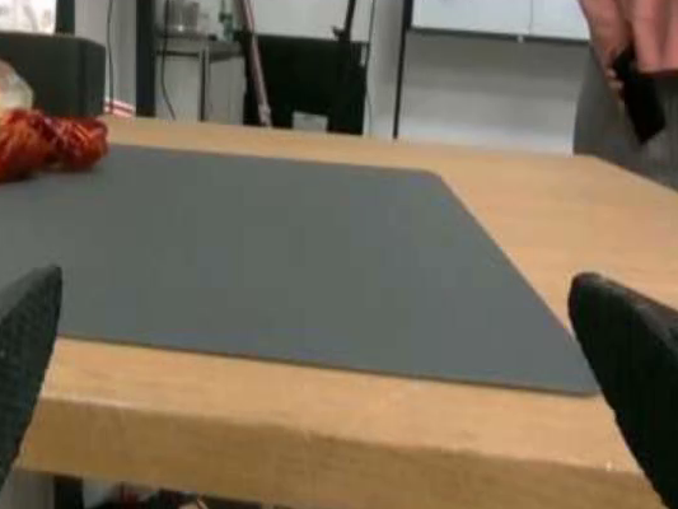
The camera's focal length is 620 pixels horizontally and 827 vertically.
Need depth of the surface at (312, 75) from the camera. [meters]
2.843 meters.
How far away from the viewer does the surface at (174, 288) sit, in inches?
10.8 inches.
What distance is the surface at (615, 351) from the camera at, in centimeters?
11.7 centimeters.
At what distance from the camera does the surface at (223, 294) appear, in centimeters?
27.4 centimeters.
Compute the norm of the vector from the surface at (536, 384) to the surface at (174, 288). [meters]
0.152 meters.
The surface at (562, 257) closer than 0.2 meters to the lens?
Nope.
